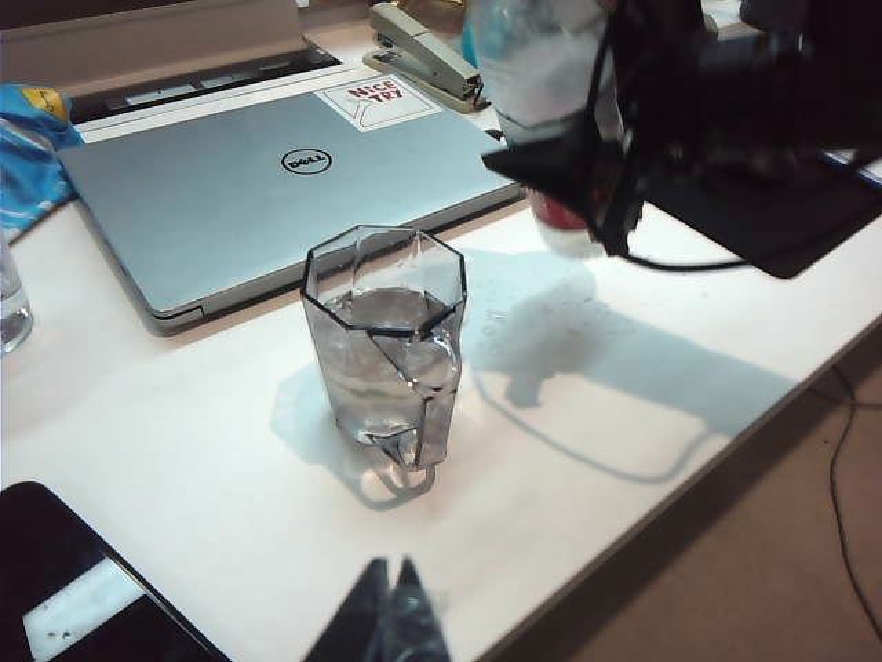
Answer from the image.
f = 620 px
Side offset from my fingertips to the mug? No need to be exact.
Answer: Approximately 20 mm to the left.
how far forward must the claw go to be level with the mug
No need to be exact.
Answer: 168 mm or so.
